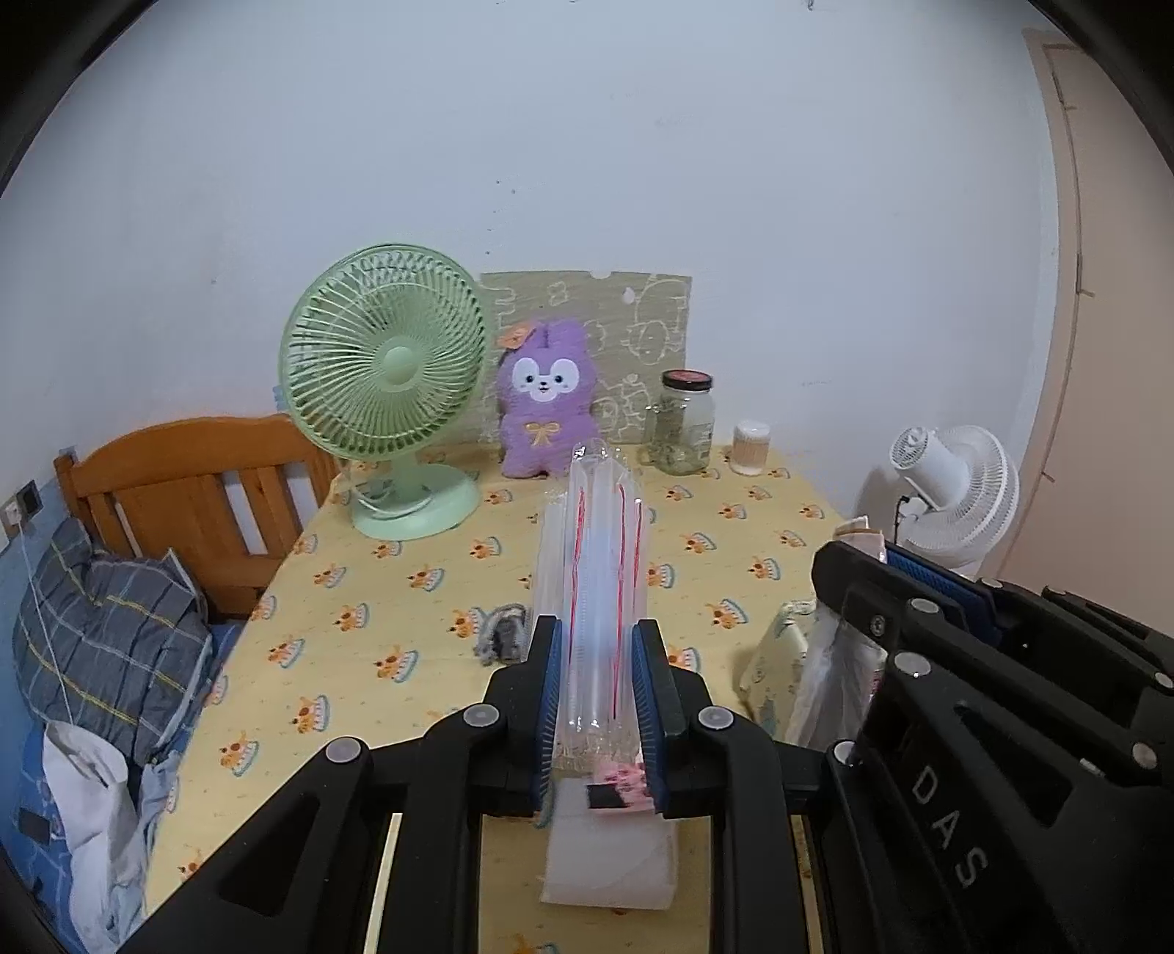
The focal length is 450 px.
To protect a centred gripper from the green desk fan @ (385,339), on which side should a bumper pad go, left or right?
Left.
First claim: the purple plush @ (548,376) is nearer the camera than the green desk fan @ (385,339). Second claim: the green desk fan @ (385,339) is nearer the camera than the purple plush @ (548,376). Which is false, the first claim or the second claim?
The first claim.
